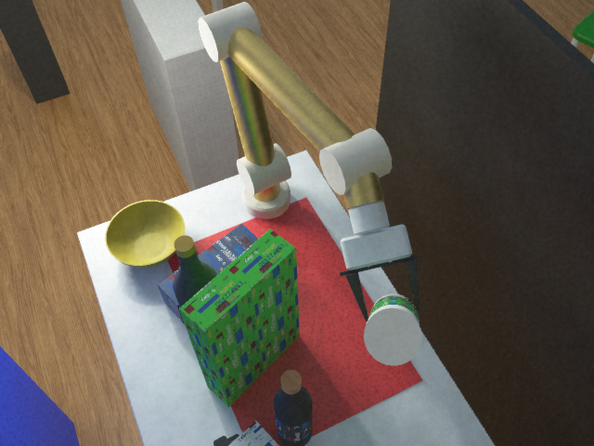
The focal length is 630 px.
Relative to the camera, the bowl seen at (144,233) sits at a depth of 52 inches.
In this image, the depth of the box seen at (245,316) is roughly 37 inches.
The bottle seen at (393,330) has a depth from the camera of 33 inches.
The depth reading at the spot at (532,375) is 49 inches.
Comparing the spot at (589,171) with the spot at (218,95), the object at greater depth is the spot at (218,95).
